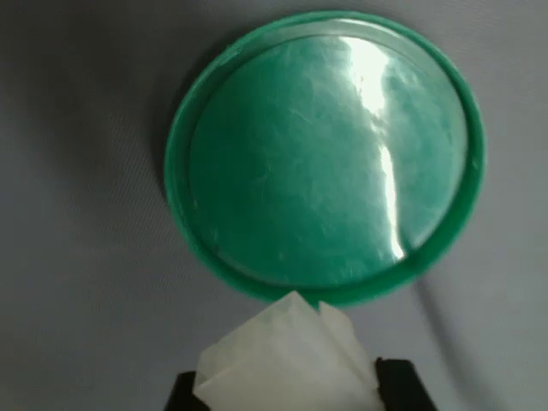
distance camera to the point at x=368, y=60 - 134 mm
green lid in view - 1
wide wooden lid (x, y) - Not in the image
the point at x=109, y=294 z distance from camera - 167 mm
